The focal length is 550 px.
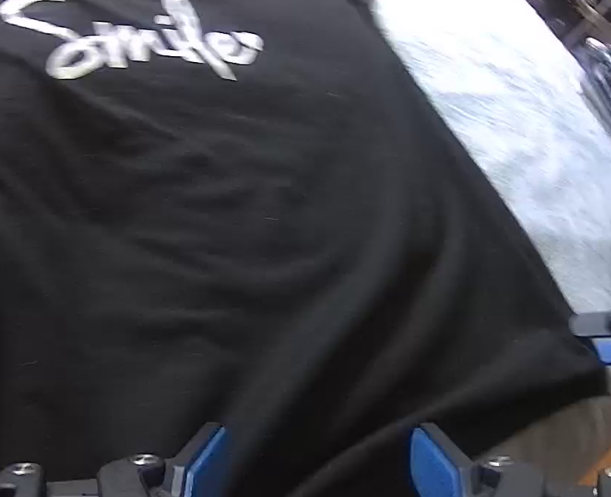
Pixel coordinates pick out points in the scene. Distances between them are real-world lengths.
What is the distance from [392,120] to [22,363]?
28.6 cm

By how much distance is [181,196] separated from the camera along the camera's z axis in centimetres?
25.0

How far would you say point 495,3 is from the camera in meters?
0.750

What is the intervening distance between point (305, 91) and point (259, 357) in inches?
7.54

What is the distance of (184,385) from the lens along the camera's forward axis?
0.199 metres

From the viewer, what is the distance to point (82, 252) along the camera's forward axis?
20.8 centimetres

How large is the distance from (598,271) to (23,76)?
451 mm

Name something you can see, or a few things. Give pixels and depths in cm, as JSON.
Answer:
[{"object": "black T-shirt", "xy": [108, 187], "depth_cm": 23.3}]

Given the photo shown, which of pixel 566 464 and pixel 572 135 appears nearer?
pixel 566 464

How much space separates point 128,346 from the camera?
195 millimetres

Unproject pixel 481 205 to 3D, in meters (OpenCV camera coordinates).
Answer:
(0.122, -0.031, 0.370)

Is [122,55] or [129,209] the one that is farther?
[122,55]

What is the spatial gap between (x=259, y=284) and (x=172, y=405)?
71mm

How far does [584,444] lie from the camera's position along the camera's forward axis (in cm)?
33.8

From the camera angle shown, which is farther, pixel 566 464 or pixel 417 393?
pixel 566 464

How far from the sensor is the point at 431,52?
1.619ft

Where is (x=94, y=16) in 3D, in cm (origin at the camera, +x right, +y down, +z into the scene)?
(-12.5, -14.1, 29.2)

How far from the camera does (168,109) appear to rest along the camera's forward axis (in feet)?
0.915
